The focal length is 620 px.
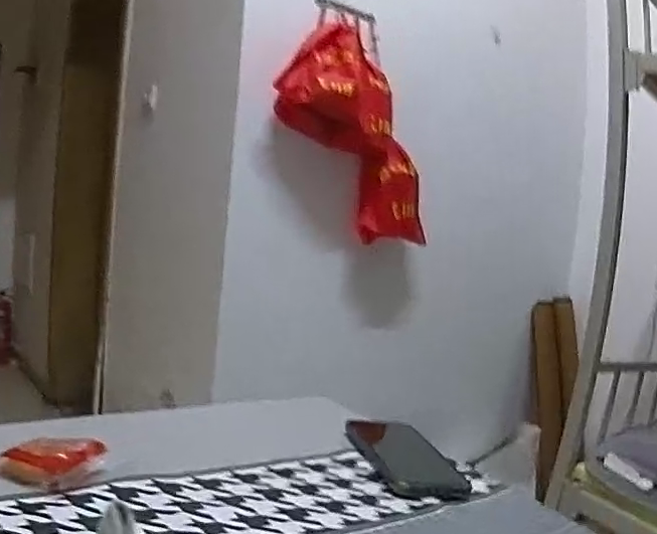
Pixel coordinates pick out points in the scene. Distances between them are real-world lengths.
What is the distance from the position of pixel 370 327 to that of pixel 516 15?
1.332m

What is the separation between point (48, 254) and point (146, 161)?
1.174 m

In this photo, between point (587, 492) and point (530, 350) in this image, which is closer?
point (587, 492)

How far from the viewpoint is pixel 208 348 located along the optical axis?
1537 mm

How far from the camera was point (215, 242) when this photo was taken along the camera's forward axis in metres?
1.535

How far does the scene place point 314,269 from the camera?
1656 millimetres

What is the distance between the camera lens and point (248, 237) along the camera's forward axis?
152.3 cm

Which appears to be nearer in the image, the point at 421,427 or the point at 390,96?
the point at 390,96

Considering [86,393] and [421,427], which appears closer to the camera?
[421,427]

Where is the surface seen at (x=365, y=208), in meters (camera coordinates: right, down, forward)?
(0.104, -0.160, 1.688)

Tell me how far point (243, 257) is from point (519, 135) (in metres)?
1.215

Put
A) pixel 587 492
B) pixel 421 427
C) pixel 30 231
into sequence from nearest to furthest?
pixel 587 492, pixel 421 427, pixel 30 231

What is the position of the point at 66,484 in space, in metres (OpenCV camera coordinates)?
(-0.192, 0.157, 0.406)

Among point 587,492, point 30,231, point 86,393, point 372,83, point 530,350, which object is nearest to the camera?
point 587,492

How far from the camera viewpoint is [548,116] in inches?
89.87

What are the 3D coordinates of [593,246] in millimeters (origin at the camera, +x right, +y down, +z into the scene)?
(1098, -146, 2424)

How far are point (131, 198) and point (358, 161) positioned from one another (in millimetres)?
770

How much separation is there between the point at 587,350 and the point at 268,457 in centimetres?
111.8

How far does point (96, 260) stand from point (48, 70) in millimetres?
1124

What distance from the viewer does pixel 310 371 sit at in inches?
66.41

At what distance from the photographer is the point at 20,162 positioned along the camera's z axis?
11.208ft

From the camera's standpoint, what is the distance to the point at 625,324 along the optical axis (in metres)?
2.296

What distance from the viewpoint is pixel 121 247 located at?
2043 millimetres
